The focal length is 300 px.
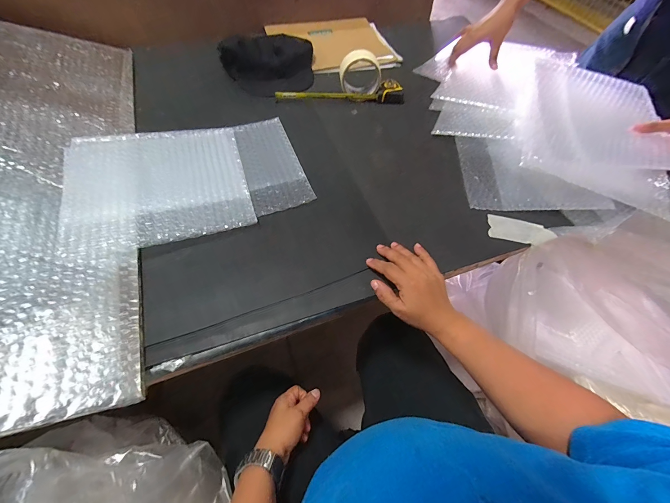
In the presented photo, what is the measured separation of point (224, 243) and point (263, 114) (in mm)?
327

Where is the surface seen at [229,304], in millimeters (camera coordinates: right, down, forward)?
(-145, 73, 411)

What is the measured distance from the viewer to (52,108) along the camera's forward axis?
0.520 metres

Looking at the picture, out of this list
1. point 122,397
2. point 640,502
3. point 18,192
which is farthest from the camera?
point 18,192

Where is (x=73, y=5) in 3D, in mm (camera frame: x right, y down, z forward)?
(-577, -543, 661)

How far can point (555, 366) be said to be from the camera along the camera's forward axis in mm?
627

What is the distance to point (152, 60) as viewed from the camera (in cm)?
71.0

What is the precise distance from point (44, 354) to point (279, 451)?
29.7 cm

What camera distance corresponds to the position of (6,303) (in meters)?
0.333

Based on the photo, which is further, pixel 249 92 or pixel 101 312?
pixel 249 92

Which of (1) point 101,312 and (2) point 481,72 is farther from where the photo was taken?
(2) point 481,72

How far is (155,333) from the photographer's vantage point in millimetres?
379

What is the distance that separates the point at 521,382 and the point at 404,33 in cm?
93.9

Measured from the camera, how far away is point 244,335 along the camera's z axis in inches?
15.30

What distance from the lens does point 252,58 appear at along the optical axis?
0.622 metres

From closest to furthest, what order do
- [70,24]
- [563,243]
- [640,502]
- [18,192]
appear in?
[640,502] → [18,192] → [563,243] → [70,24]

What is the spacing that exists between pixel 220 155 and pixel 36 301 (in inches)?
12.62

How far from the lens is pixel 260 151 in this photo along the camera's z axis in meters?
0.552

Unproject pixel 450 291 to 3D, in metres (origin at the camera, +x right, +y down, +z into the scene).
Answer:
(0.326, 0.112, 0.841)

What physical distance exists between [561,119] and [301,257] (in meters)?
0.488

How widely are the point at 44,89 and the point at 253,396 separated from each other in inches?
26.63

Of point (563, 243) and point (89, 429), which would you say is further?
point (563, 243)

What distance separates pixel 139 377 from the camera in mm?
345
